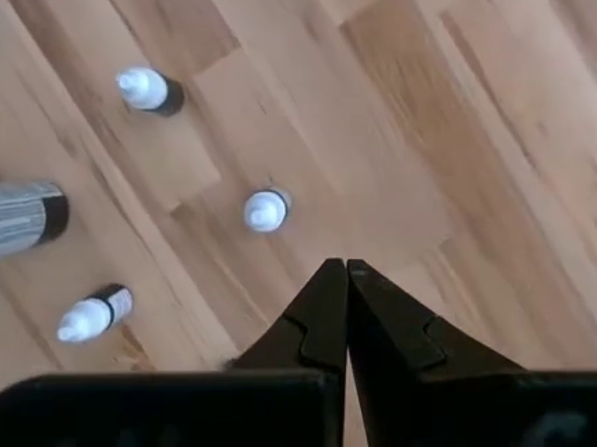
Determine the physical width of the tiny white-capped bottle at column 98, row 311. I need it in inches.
About 0.7 inches, judging by the image.
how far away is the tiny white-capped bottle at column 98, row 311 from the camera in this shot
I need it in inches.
8.2 inches from the camera.
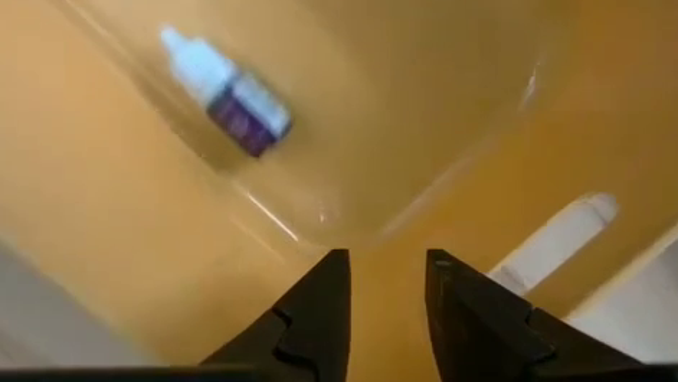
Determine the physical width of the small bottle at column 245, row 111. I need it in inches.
About 0.7 inches, judging by the image.
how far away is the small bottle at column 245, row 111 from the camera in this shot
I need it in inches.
5.9 inches from the camera.
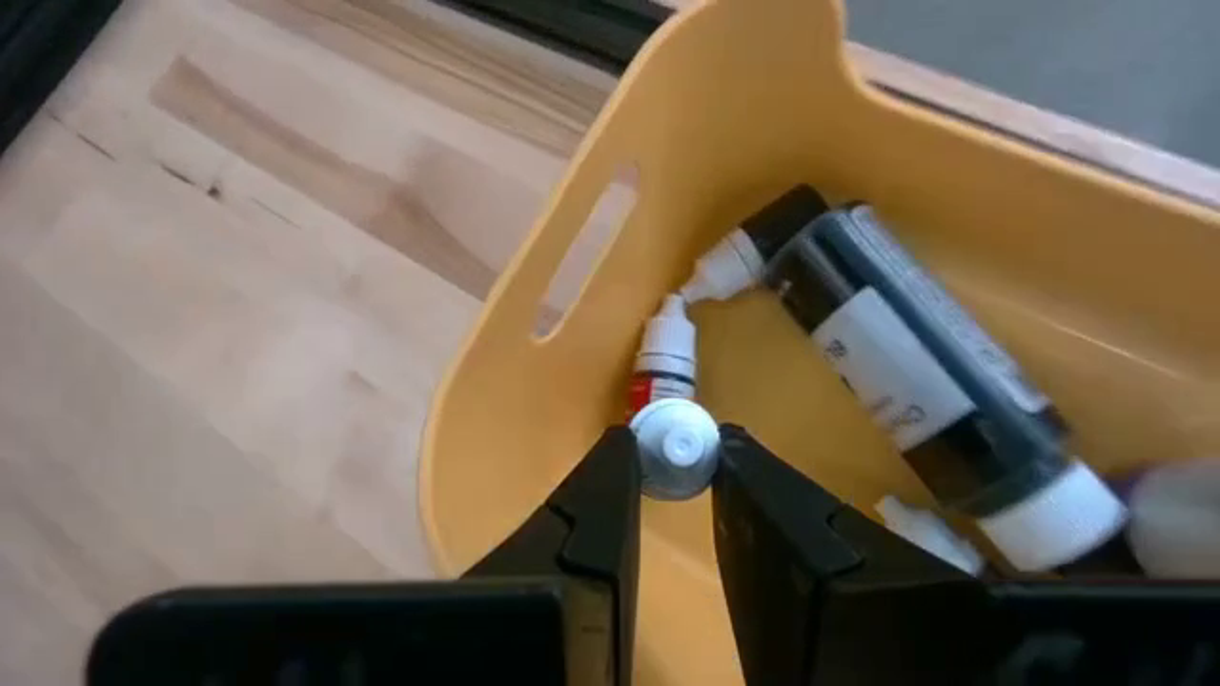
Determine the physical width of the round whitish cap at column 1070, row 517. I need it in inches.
About 0.6 inches, judging by the image.
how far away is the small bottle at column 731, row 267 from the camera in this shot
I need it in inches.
7.0 inches from the camera.
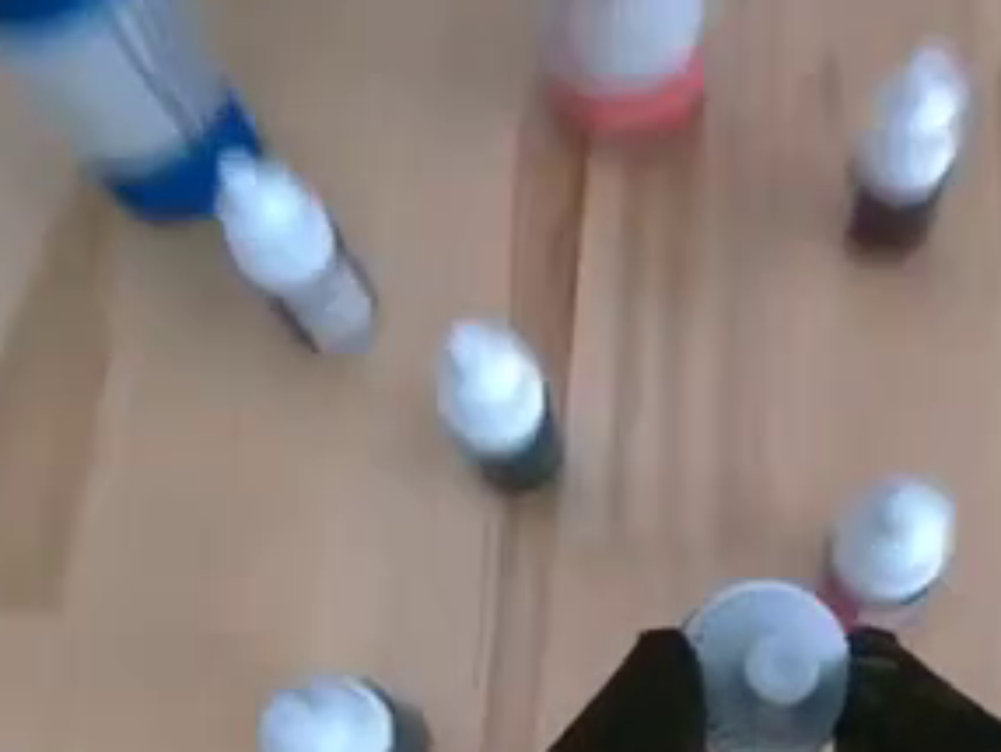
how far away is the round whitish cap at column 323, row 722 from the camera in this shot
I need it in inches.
6.4 inches from the camera.
